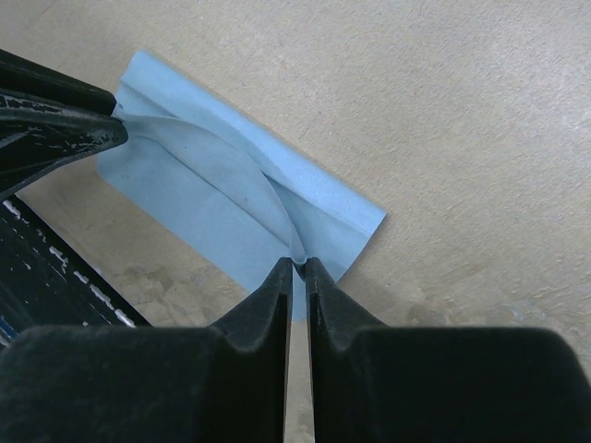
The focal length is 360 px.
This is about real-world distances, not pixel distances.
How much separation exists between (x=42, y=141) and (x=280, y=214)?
0.314ft

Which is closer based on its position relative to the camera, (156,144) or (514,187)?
(514,187)

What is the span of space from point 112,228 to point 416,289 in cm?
15.7

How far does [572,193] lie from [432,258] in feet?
0.195

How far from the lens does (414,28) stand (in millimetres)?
146

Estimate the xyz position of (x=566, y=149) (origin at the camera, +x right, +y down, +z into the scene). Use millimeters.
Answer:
(104, -30, 140)

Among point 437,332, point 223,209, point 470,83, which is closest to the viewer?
point 437,332

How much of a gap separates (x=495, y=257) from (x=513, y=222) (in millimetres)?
16

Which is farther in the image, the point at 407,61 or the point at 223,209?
the point at 223,209

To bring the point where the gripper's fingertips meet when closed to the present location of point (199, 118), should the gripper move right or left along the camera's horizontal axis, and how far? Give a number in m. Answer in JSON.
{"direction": "left", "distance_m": 0.047}

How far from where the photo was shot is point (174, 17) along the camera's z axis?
168 millimetres

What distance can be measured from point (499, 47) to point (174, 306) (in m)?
0.189

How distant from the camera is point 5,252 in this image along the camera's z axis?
20.6 centimetres

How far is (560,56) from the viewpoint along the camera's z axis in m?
0.136

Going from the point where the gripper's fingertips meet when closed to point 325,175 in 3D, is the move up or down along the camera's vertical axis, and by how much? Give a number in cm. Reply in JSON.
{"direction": "up", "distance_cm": 3.8}

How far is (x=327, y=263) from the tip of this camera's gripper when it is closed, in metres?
0.020

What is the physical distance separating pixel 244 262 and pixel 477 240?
10.6 centimetres

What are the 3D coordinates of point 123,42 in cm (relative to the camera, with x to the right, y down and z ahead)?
(-8.8, -9.0, 17.6)

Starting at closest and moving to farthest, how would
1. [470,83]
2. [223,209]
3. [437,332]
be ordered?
[437,332] < [470,83] < [223,209]

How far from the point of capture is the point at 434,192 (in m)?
0.153

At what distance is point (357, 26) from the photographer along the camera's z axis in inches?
5.95

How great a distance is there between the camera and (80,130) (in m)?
0.136

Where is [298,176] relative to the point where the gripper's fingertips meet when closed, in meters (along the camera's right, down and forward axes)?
(0.000, -0.038, 0.014)

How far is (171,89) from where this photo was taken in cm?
17.1

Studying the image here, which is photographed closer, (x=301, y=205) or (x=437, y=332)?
(x=437, y=332)

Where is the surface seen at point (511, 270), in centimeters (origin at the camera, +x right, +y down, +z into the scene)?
(8.8, 1.9, 15.0)

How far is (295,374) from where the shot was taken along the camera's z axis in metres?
0.179
